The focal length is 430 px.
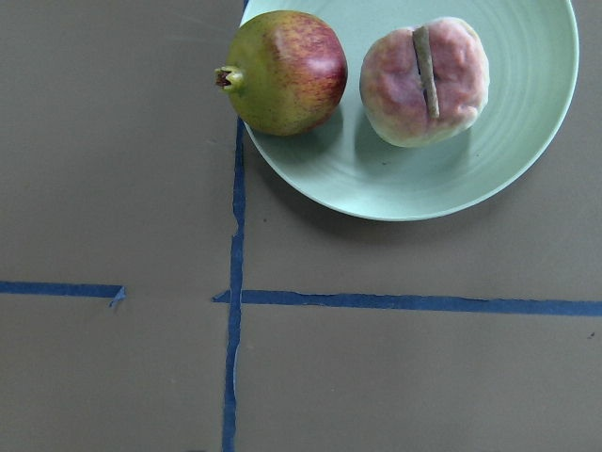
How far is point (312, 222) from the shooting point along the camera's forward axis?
0.324 m

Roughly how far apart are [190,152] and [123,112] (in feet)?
0.227

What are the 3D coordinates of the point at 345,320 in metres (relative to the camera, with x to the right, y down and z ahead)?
(0.031, 0.069, 0.314)

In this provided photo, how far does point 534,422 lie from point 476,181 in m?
0.165

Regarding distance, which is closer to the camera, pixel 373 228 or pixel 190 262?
pixel 373 228

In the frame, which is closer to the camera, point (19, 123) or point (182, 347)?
point (182, 347)

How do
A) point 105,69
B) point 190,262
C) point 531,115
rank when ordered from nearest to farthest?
point 531,115 < point 190,262 < point 105,69

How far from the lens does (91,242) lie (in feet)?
1.154

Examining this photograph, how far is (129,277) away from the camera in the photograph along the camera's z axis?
0.344 metres

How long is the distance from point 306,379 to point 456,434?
0.108 metres

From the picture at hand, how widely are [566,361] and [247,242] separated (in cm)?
23.5

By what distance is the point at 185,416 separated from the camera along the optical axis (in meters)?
0.326

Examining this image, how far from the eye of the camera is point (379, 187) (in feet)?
1.009

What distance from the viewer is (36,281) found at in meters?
0.356

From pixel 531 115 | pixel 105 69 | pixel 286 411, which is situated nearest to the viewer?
pixel 531 115

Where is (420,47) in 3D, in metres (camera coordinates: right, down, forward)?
(0.067, -0.100, 0.247)

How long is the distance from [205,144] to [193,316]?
0.441 ft

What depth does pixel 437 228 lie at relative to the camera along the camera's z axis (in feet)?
1.015

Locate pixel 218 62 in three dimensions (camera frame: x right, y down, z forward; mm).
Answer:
(-67, -130, 349)

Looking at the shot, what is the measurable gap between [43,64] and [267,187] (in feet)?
0.755

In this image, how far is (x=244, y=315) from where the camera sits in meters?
0.326

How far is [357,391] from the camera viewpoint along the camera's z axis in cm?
30.8
